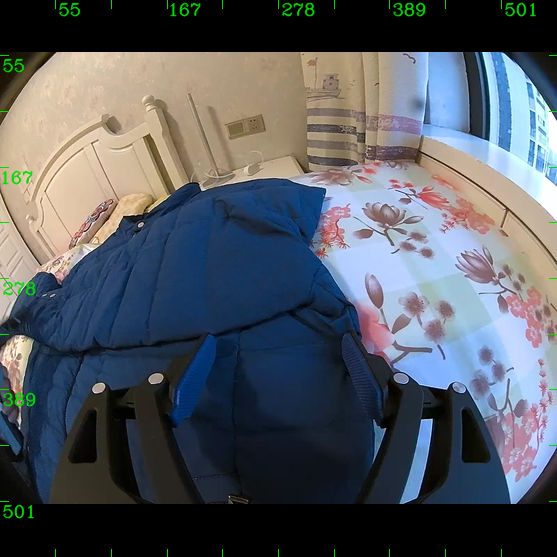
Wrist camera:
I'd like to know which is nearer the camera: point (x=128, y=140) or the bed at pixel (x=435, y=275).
The bed at pixel (x=435, y=275)
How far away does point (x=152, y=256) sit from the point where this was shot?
Approximately 188 mm
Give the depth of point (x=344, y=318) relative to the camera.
Approximately 129 mm
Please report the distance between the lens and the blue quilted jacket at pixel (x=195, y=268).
Approximately 167 mm
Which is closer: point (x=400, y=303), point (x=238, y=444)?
Point (x=238, y=444)
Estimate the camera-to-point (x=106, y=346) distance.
Approximately 139 mm
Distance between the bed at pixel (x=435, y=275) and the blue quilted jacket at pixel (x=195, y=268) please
Approximately 202 mm
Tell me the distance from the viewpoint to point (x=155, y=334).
Approximately 138 mm
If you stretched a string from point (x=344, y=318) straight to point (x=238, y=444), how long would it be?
Approximately 98 mm
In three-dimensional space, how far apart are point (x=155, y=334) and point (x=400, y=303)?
Approximately 182 mm
